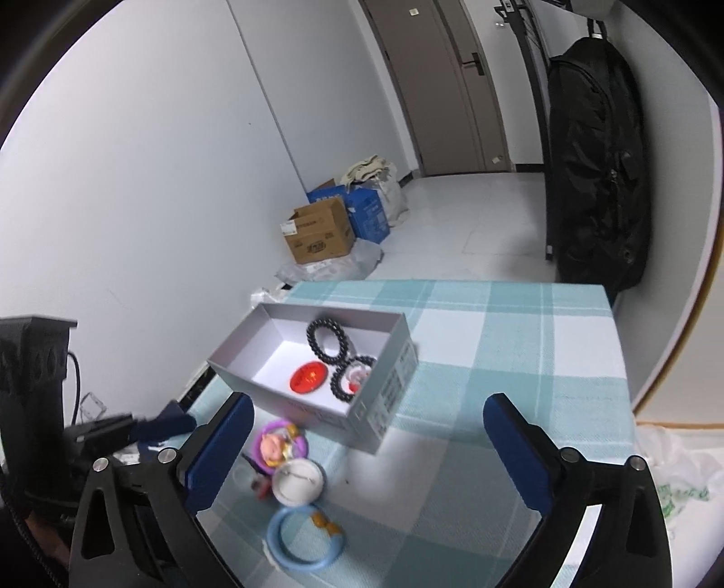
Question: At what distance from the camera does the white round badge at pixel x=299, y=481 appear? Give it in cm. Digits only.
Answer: 17.8

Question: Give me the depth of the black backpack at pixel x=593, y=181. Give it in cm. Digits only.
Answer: 25.9

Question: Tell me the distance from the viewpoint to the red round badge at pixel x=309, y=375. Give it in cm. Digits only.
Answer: 27.1

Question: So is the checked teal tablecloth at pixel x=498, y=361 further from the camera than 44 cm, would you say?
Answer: No.

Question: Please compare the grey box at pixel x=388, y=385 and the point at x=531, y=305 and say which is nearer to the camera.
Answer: grey box at pixel x=388, y=385

